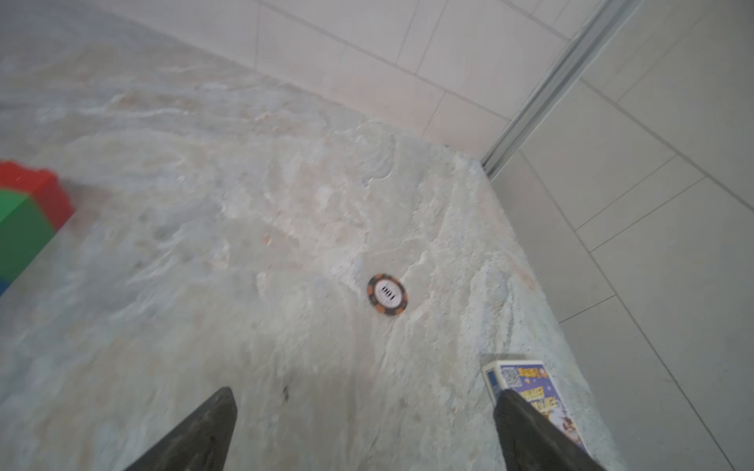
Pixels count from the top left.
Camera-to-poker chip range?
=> approx. 0.244 m
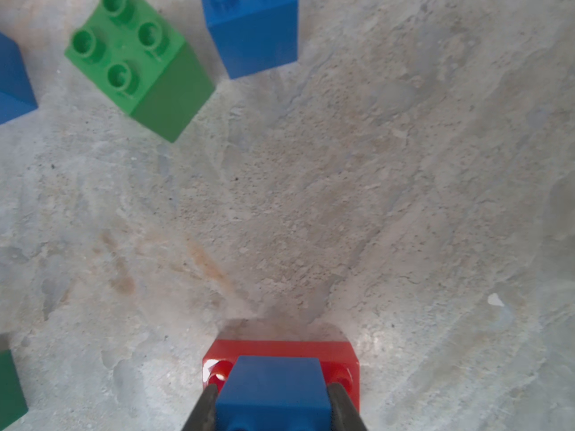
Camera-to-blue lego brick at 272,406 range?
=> approx. 0.074 m
